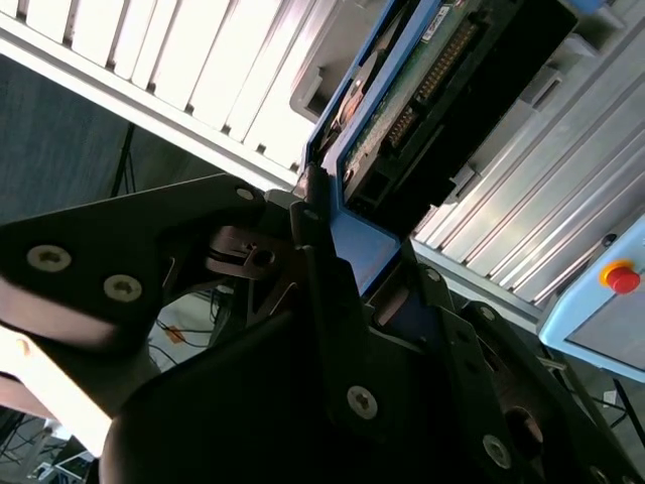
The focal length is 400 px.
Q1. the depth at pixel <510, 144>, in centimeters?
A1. Approx. 40.7 centimeters.

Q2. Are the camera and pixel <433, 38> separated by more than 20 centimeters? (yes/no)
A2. No.

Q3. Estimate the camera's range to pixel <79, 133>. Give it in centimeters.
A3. Approx. 120.9 centimeters.

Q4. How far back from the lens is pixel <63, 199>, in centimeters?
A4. Approx. 133.1 centimeters.

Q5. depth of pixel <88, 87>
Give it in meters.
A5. Approx. 0.378 meters.

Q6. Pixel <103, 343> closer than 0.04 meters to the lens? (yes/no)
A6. No.

